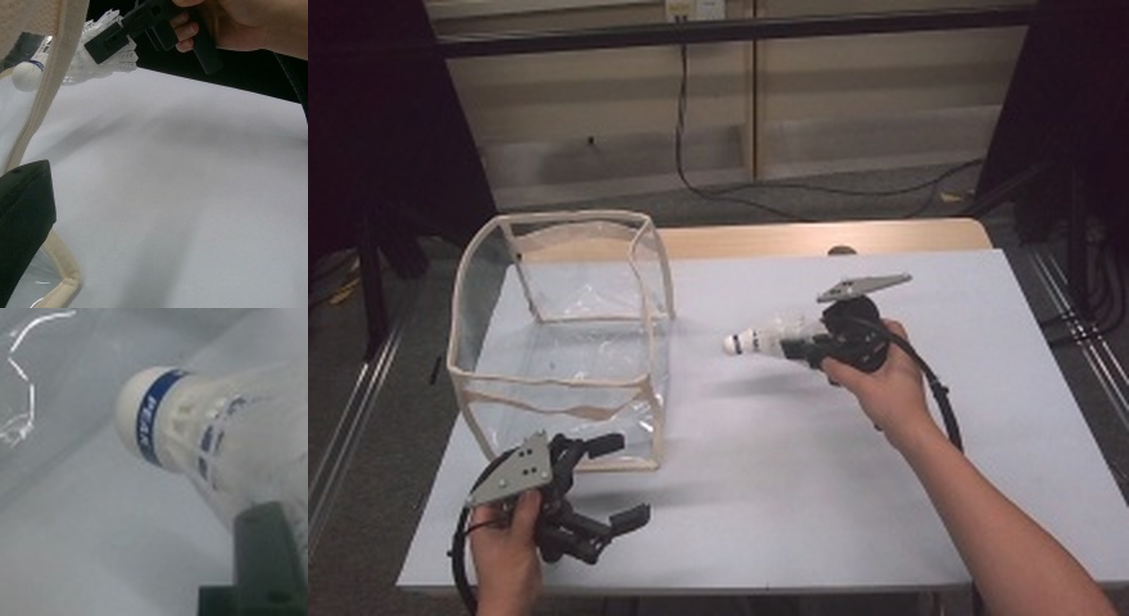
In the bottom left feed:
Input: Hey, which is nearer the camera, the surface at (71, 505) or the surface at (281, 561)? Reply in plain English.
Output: Looks like the surface at (281, 561).
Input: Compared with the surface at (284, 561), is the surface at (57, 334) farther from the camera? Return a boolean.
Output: true
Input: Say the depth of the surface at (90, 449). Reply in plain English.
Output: I'd say 272 millimeters.
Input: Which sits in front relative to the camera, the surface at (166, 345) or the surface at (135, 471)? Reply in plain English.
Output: The surface at (135, 471), by the look of it.
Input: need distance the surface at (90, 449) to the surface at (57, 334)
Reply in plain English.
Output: Somewhere around 89 millimeters.
